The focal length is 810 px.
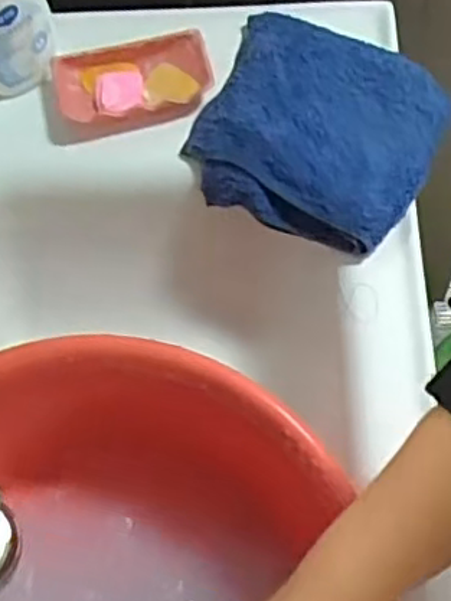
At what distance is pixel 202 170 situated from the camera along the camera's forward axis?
64.5cm

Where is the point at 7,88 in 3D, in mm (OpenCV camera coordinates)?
(-182, -177, 688)

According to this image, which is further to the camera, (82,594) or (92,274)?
(92,274)

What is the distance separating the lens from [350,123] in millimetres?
648

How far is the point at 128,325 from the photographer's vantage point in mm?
724

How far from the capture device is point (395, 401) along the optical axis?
0.586m

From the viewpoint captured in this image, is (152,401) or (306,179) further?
(306,179)

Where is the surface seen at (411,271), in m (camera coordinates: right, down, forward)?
(0.139, -0.021, 0.609)

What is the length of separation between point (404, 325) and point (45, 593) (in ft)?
1.057

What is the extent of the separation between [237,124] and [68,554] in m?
0.349

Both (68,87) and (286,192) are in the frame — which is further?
(68,87)

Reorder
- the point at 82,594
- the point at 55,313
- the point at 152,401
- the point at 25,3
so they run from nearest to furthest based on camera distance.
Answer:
the point at 152,401
the point at 82,594
the point at 25,3
the point at 55,313

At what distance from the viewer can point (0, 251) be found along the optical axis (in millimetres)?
679

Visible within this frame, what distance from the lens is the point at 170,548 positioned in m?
0.581

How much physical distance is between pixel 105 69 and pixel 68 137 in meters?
0.075

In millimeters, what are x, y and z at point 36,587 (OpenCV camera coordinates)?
(-135, 206, 577)

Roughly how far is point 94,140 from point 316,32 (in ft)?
0.674

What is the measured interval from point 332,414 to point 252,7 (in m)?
0.369

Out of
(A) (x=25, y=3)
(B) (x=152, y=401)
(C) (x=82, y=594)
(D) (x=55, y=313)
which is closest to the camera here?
(B) (x=152, y=401)

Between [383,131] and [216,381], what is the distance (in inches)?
10.50

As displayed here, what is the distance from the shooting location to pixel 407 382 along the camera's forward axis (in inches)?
23.04

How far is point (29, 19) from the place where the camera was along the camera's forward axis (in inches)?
25.62

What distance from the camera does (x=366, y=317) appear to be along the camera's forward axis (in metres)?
0.593
